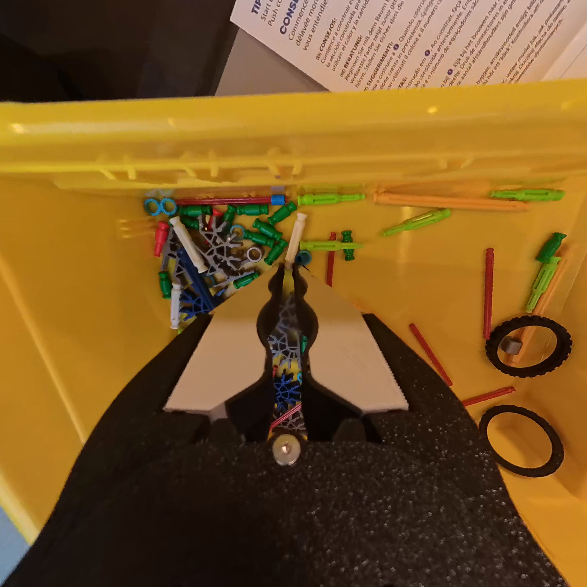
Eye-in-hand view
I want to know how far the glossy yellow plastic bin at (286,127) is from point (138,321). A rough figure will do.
Approx. 13 cm

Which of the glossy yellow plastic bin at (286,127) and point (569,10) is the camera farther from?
Point (569,10)

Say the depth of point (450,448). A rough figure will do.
Approx. 6 cm

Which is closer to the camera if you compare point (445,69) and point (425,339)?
Point (445,69)

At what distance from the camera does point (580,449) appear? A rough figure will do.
Approx. 16 cm

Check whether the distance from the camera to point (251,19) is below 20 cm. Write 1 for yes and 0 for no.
1

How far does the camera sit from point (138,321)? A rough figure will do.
Approx. 14 cm

